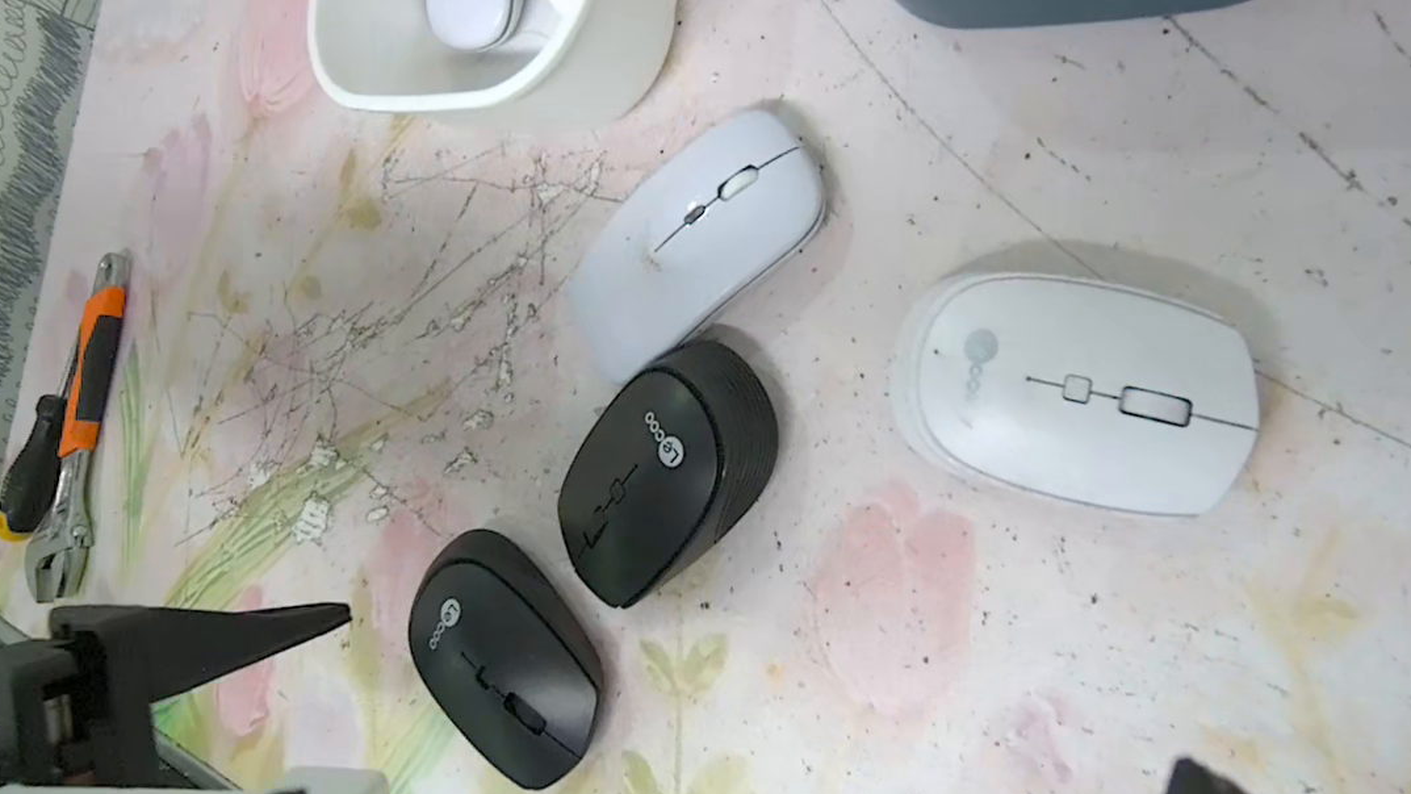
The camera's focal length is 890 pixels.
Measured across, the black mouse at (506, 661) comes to six centimetres.
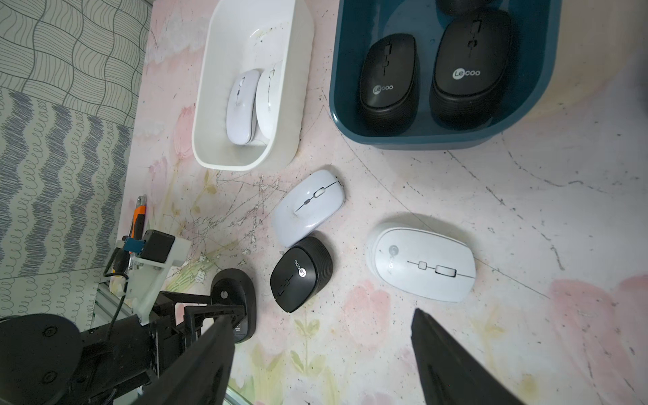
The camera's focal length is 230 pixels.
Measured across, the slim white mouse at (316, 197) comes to six centimetres.
